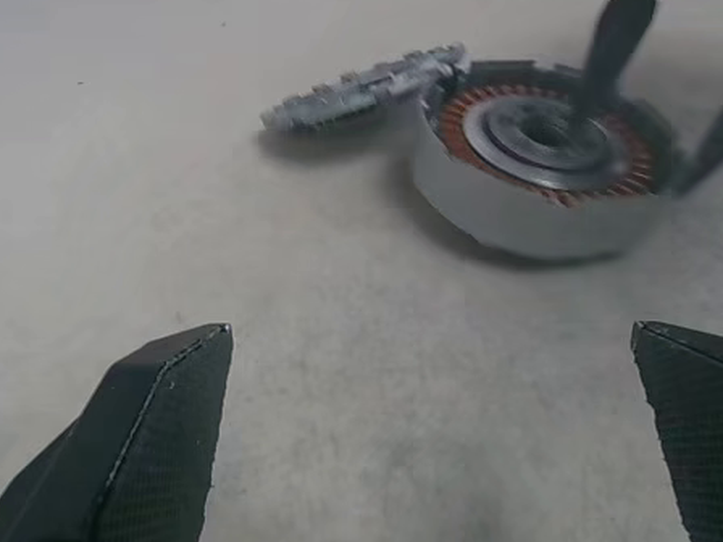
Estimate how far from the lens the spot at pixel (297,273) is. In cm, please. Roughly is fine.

21 centimeters.

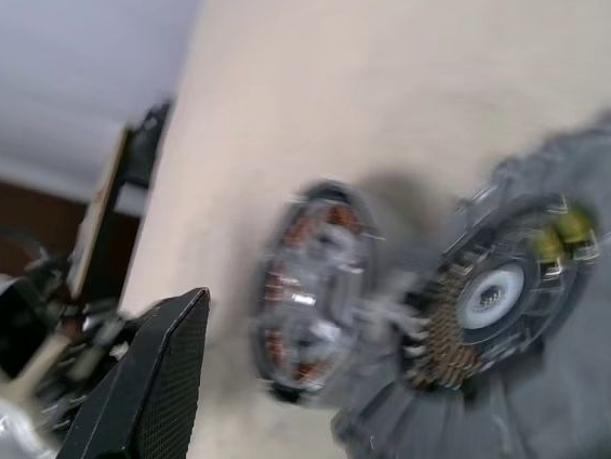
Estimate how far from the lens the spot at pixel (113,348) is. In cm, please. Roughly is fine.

21 centimeters.

